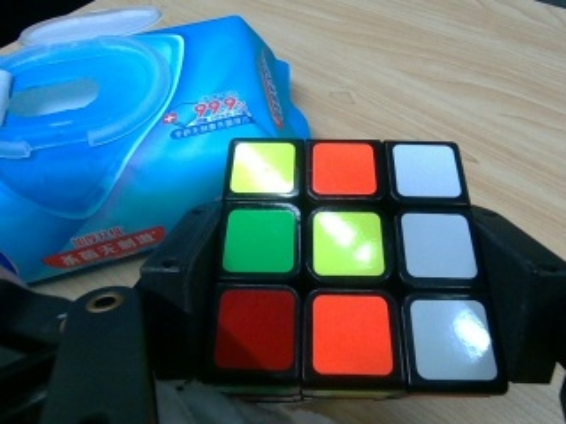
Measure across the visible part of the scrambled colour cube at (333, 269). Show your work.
Real span ≈ 4.9 cm
Edges: (218, 269), (481, 269)
Span in the image = 481 - 218 = 263 px
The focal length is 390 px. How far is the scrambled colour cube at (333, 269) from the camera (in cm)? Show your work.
Distance = focal length · real span / span in the image = 390 · 4.9 / 263 = 7.3 cm
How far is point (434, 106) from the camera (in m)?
0.263
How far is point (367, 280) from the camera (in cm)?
7.1
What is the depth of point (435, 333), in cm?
6.5
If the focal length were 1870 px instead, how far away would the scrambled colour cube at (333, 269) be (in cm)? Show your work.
Distance = focal length · real span / span in the image = 1870 · 4.9 / 263 = 34.8 cm
